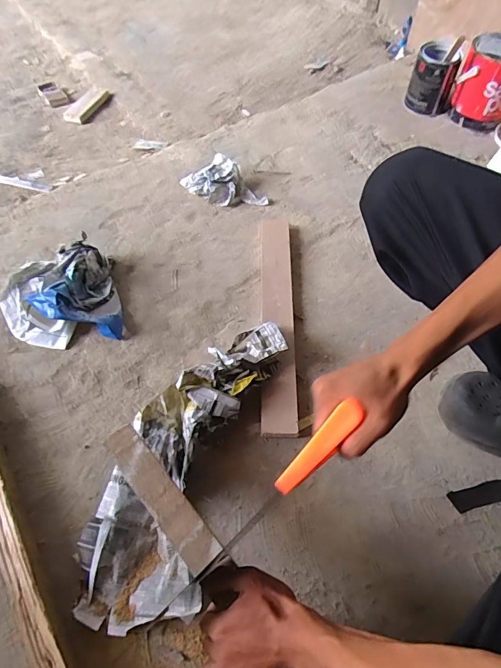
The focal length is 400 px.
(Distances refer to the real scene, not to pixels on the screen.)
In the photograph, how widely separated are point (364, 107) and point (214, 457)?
1.050 m

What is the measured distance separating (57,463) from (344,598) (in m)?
0.442

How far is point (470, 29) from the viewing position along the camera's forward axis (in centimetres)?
115.4

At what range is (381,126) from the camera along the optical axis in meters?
1.082

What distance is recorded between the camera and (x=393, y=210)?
1.521ft

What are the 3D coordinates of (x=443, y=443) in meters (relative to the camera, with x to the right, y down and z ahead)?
(0.304, 0.174, 0.600)

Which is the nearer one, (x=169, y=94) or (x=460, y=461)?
(x=460, y=461)

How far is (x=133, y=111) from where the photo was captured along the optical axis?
115.5cm

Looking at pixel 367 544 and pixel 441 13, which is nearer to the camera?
pixel 367 544

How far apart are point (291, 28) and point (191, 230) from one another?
1.146 metres

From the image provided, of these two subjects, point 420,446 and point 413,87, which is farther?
point 413,87

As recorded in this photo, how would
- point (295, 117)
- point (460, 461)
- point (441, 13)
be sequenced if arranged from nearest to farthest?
1. point (460, 461)
2. point (295, 117)
3. point (441, 13)

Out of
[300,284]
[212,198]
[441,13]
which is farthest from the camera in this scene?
[441,13]

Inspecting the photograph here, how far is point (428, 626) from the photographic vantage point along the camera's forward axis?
0.453m

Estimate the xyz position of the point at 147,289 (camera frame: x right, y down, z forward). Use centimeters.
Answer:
(-18.9, -7.9, 76.9)

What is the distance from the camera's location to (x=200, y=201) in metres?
0.899

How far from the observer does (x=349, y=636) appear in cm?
29.3

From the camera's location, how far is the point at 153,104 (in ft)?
3.872

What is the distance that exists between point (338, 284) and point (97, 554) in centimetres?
59.2

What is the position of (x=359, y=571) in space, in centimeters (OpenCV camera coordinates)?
(14.5, 31.5, 50.0)

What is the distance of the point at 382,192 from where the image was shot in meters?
0.479

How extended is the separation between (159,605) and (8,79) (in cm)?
141.0

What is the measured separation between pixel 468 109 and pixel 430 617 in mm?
1144
